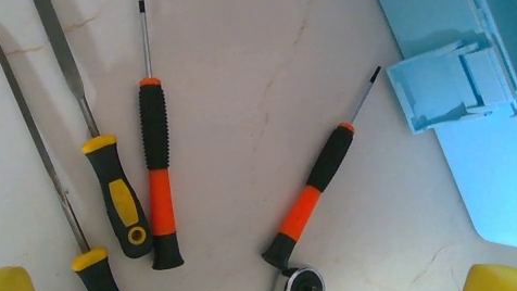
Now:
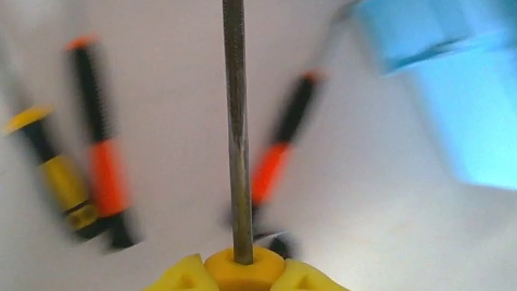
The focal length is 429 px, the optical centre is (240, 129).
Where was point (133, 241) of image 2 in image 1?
[174, 263]
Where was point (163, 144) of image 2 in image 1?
[208, 178]
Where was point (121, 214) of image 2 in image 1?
[167, 237]
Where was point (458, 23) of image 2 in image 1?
[484, 90]
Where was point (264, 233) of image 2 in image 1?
[292, 268]
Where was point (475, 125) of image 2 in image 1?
[496, 185]
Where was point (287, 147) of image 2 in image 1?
[318, 190]
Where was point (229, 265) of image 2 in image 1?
moved
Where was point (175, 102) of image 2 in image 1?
[221, 141]
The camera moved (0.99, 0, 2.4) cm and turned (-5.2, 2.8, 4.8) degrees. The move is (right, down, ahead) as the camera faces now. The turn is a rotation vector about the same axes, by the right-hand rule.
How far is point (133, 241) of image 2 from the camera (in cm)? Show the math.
Match in image 1: (174, 263)
Lens distortion: small
With the camera's turn undone = (174, 263) rotated by (5.2, -2.8, -4.8) degrees = (164, 228)
Parallax in x = 164 − 133 = 31 px
Pixels from centre = 164 − 240 = -76 px
Depth = (focal length × move right − pixels from centre × move ahead) / parallax = (429 × 0.99 − (-76) × 2.4) / 31 = (424.71 − (-182.4)) / 31 = 607.11 / 31 = 19.6 cm
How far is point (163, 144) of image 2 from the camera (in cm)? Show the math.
Match in image 1: (208, 178)
Lens distortion: small
With the camera's turn undone = (208, 178) rotated by (5.2, -2.8, -4.8) degrees = (190, 142)
Parallax in x = 190 − 163 = 27 px
Pixels from centre = 190 − 240 = -50 px
Depth = (focal length × move right − pixels from centre × move ahead) / parallax = (429 × 0.99 − (-50) × 2.4) / 27 = (424.71 − (-120)) / 27 = 544.71 / 27 = 20.2 cm
